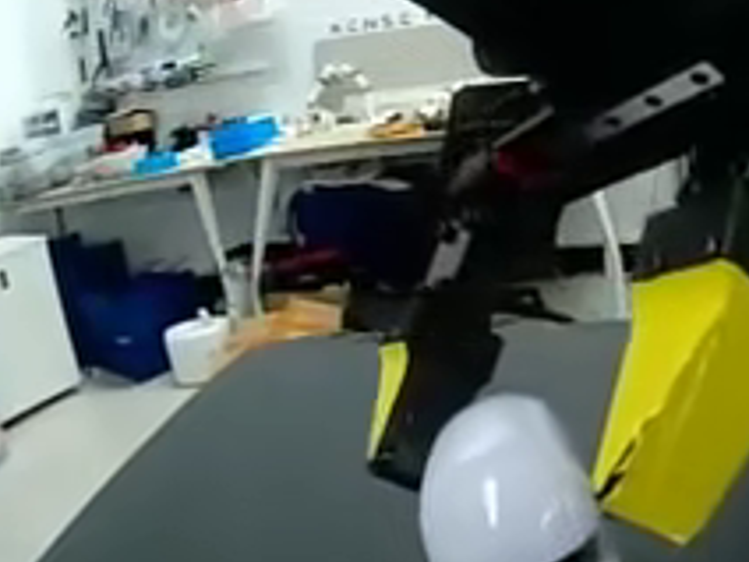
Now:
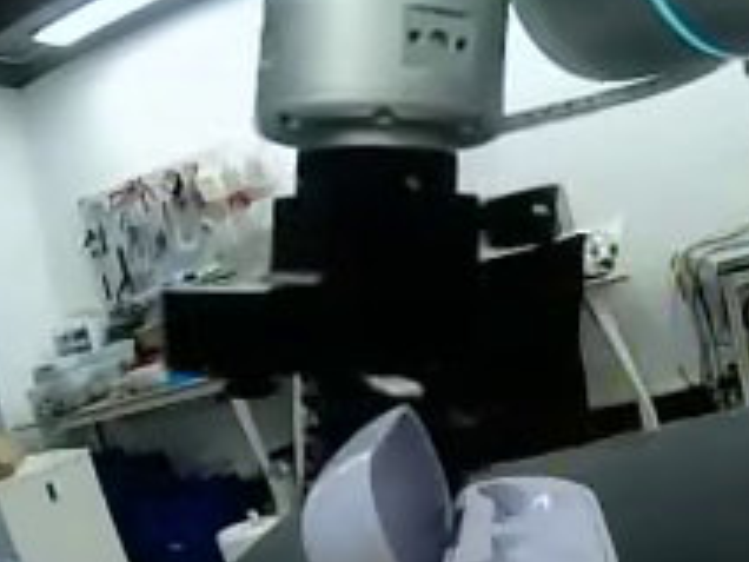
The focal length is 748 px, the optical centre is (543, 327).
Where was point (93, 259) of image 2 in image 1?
[72, 41]
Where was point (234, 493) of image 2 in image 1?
[187, 289]
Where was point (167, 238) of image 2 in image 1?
[150, 24]
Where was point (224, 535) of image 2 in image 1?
[172, 332]
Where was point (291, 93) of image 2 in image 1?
moved
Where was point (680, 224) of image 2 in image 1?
hidden
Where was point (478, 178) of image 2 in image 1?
out of view
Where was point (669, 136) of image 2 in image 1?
out of view
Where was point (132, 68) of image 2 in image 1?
out of view
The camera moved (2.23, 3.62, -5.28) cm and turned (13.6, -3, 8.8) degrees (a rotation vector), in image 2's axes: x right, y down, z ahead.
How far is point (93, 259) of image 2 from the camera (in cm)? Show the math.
Match in image 1: (72, 41)
Lens distortion: too large to triangulate
Depth by eye ≈ 329.4 cm
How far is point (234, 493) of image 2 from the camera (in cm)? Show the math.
Match in image 1: (187, 289)
Lens distortion: too large to triangulate
Depth by eye ≈ 269.4 cm
